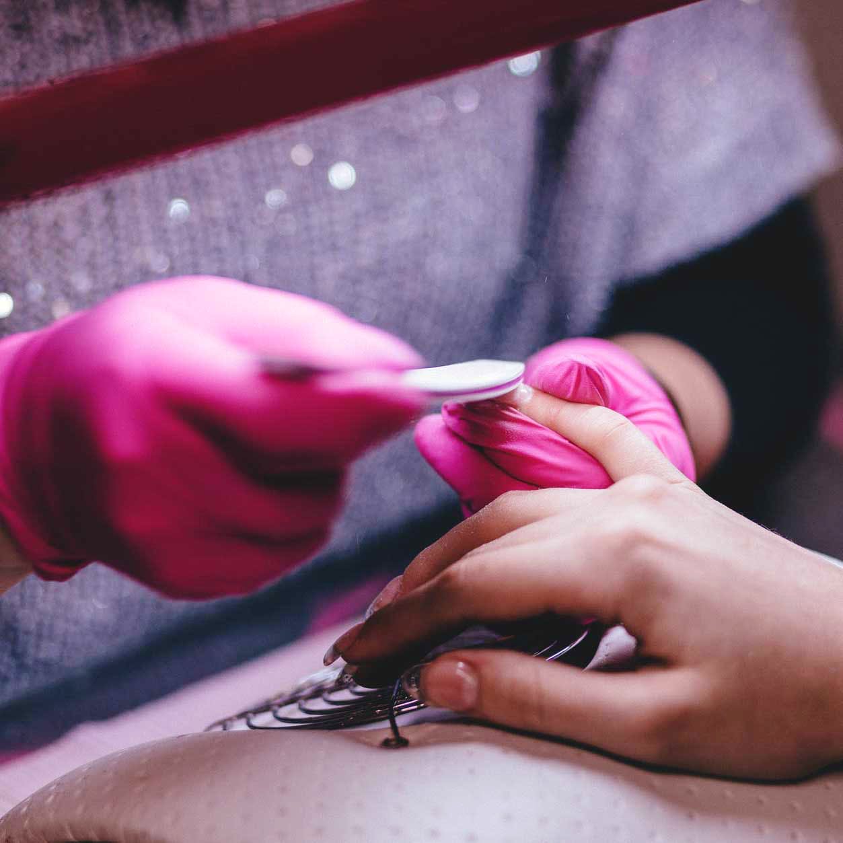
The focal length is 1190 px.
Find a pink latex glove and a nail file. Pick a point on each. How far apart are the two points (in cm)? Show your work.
Pink latex glove: pixel (537, 449), depth ~ 34.7 cm
Nail file: pixel (428, 377), depth ~ 31.7 cm
Difference across the image ~ 3.7 cm
Depth difference = 34.7 - 31.7 = 3.0 cm
Total distance = sqrt(difference across the image**2 + depth difference**2) = sqrt(3.7**2 + 3.0**2) = 4.8 cm
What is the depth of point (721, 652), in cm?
30.3
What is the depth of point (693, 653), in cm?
30.3
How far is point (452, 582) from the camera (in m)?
0.312
